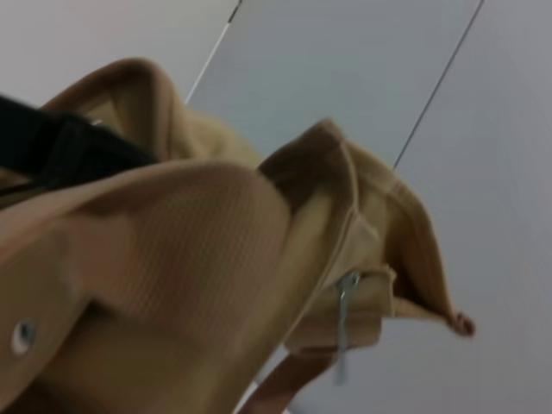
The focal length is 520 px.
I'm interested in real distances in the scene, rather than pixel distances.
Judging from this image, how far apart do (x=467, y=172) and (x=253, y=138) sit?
301 mm

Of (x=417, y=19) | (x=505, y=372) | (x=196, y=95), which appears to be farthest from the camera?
(x=196, y=95)

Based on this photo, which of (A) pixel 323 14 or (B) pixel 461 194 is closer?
(B) pixel 461 194

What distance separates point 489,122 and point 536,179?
8.6cm

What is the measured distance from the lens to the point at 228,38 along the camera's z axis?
2.780 feet

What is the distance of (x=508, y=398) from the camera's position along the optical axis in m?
0.53

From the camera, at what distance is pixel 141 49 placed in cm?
77.6

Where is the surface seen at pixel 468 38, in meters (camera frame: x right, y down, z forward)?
(0.226, -0.206, 0.638)

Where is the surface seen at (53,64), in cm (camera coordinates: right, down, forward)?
(-30.3, -19.1, 69.9)

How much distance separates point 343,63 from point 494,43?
19.0cm

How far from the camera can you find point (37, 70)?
68.8 cm

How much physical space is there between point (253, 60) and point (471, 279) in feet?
1.50

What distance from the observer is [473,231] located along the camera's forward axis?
573mm

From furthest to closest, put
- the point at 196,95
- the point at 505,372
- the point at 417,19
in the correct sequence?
the point at 196,95 → the point at 417,19 → the point at 505,372

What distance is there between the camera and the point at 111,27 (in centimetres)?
73.4

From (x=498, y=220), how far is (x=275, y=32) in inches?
17.22

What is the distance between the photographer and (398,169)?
2.065 ft

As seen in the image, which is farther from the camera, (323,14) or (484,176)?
(323,14)

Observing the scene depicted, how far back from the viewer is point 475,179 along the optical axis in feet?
1.93

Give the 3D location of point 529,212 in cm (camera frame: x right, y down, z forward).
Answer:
(25.8, 0.5, 55.1)

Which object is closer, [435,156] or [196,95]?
[435,156]

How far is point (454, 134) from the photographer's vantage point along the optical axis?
611 millimetres

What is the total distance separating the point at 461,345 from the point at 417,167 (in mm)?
205
